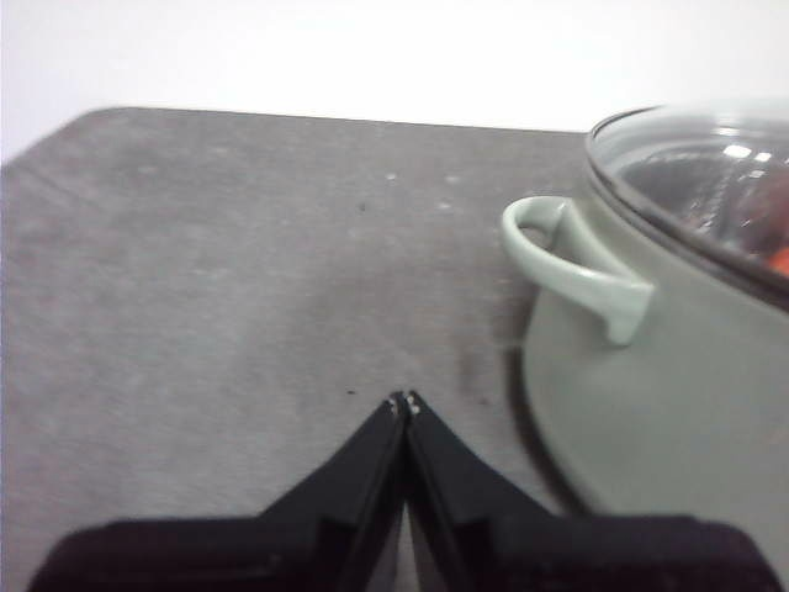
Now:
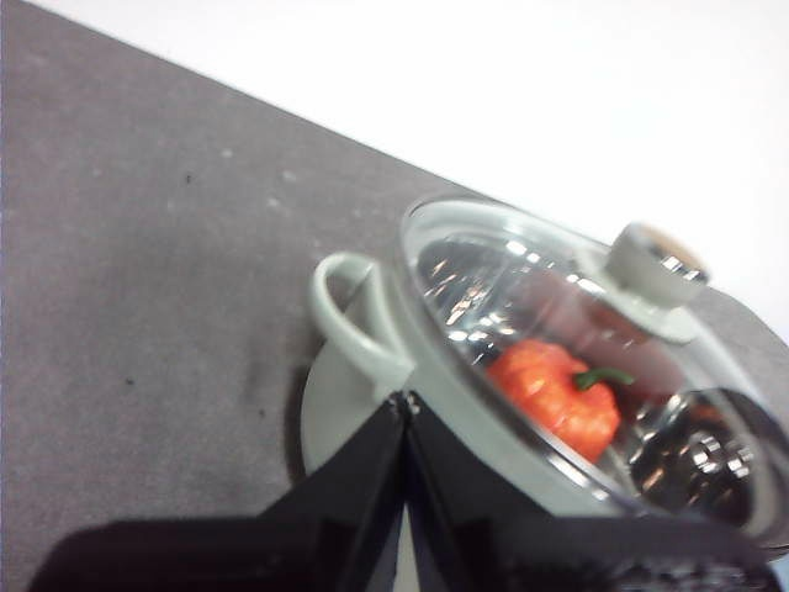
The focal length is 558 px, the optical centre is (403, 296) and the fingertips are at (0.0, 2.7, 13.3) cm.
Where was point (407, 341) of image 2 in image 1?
[636, 262]
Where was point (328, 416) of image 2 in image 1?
[561, 381]
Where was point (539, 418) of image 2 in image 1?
out of view
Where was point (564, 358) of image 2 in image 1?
out of view
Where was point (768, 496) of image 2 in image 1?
out of view
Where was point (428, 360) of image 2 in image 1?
[671, 273]
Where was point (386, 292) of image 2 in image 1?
[592, 223]
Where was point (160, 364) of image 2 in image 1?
[375, 371]
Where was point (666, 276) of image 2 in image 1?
out of view
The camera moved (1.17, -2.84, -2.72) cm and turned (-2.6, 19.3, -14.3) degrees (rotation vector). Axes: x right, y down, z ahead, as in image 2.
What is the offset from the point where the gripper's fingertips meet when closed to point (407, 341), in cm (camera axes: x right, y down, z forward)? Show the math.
In image 1: (636, 262)
Lens distortion: small
Corrected for the turn = (636, 262) rotated by (2.6, -19.3, 14.3) degrees = (442, 272)
Disparity in y = 272 - 341 = -69 px
Pixels from centre = 272 - 296 = -24 px
Depth = (focal length × move down - pixels from centre × move ahead) / disparity = (558 × (-2.84) - (-24) × (-2.72)) / (-69) = (-1584.72 - 65.28) / (-69) = -1650 / (-69) = 23.9 cm
Right of the camera = (x - centre x) × depth / focal length = (407 - 403) × 23.9 / 558 = 0.2 cm
Down from the camera = (y - centre y) × depth / focal length = (341 - 296) × 23.9 / 558 = 1.9 cm
Offset = (right, down, depth) - fingertips = (0.2, 1.9, 23.9) - (0.0, 2.7, 13.3) = (0.2, -0.8, 10.6) cm
Between the fingers? no
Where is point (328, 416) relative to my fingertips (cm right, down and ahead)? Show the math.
In image 1: (561, 381)
Lens distortion: small
Corrected for the turn = (561, 381) rotated by (2.6, -19.3, 14.3) degrees = (349, 365)
Disparity in y = 365 - 416 = -51 px
Pixels from centre = 365 - 296 = 69 px
Depth = (focal length × move down - pixels from centre × move ahead) / disparity = (558 × (-2.84) - 69 × (-2.72)) / (-51) = (-1584.72 - (-187.68)) / (-51) = -1397.04 / (-51) = 27.4 cm
Right of the camera = (x - centre x) × depth / focal length = (328 - 403) × 27.4 / 558 = -3.7 cm
Down from the camera = (y - centre y) × depth / focal length = (416 - 296) × 27.4 / 558 = 5.9 cm
Offset = (right, down, depth) - fingertips = (-3.7, 5.9, 27.4) - (0.0, 2.7, 13.3) = (-3.7, 3.2, 14.1) cm
Between the fingers? no
